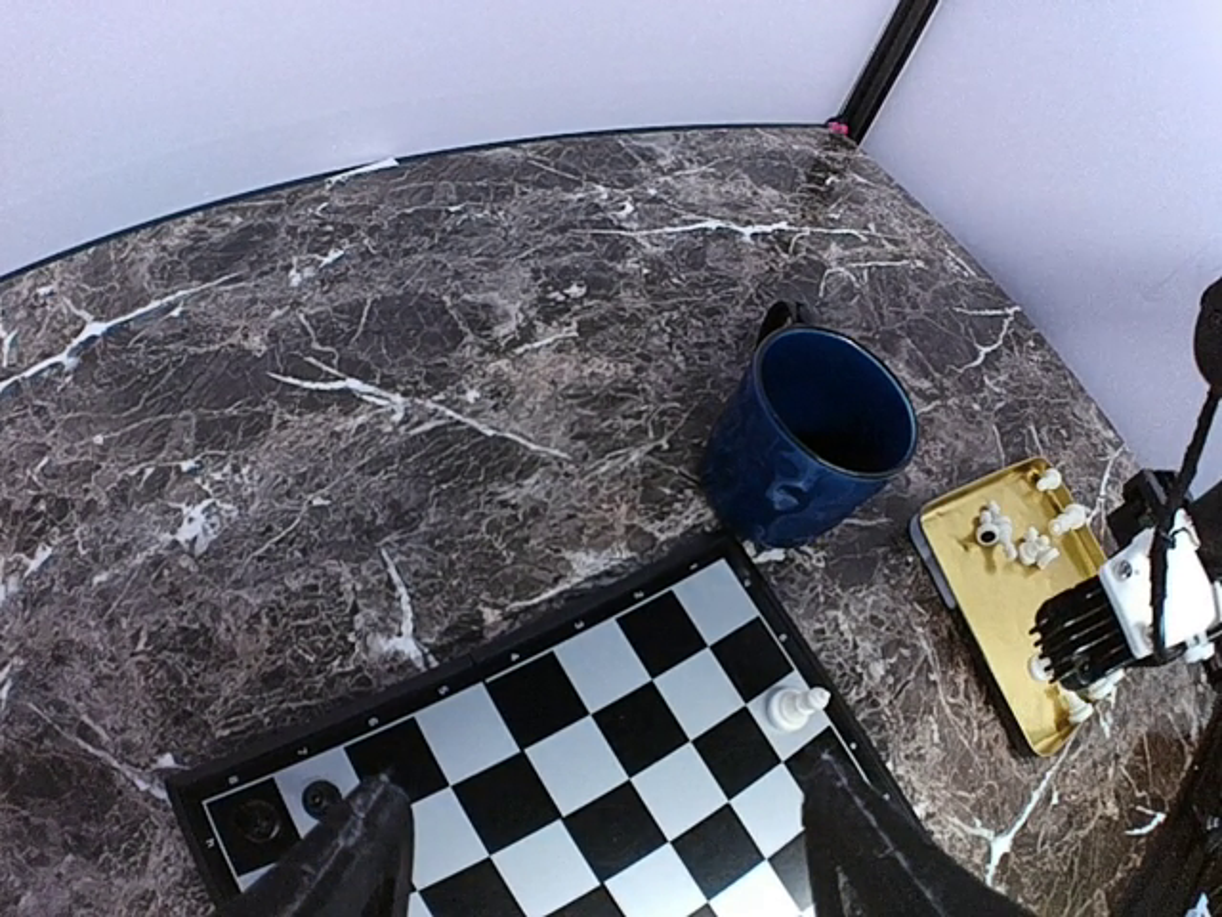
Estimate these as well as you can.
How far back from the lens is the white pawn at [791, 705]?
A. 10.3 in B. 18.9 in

A

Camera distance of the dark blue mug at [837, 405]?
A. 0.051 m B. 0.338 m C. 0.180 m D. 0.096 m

B

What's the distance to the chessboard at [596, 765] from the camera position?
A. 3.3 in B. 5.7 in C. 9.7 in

C

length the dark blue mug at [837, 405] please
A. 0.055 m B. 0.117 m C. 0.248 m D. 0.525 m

B

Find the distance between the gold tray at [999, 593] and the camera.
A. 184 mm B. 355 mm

B

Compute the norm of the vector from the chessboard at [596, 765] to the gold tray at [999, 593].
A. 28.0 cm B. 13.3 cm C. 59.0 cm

A

